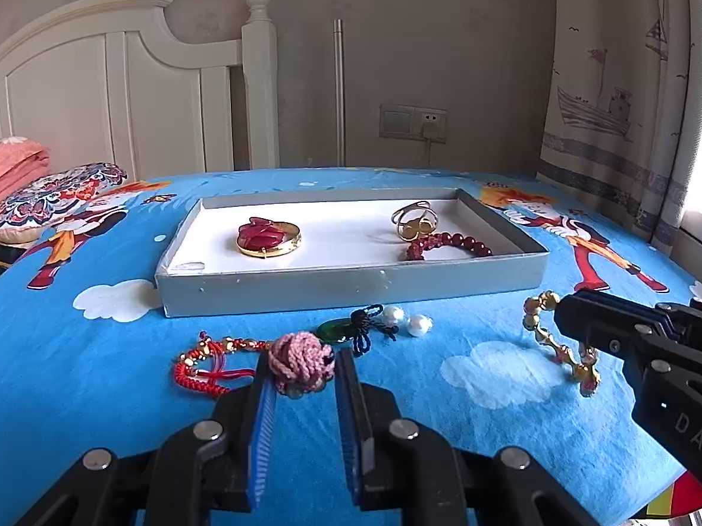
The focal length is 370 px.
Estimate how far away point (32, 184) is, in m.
0.735
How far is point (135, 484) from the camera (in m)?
0.063
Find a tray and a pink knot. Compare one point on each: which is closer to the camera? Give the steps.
Tray: at (356, 290), depth ≈ 24.1 cm
Pink knot: at (300, 360), depth ≈ 10.4 cm
Depths: 10.4 < 24.1
Closer to the camera: pink knot
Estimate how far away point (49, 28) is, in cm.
80.0
